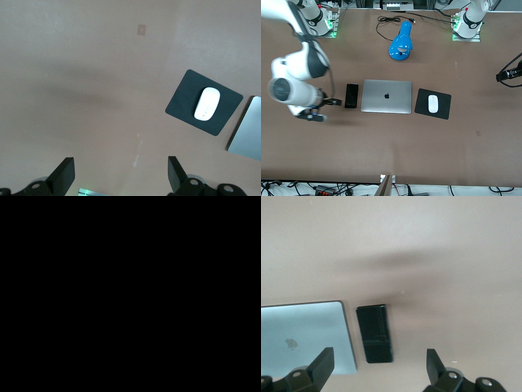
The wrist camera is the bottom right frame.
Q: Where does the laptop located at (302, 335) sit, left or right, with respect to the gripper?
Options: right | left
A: left
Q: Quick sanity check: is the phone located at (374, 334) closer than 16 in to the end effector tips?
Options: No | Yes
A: Yes
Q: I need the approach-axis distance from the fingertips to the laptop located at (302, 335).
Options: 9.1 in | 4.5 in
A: 9.1 in
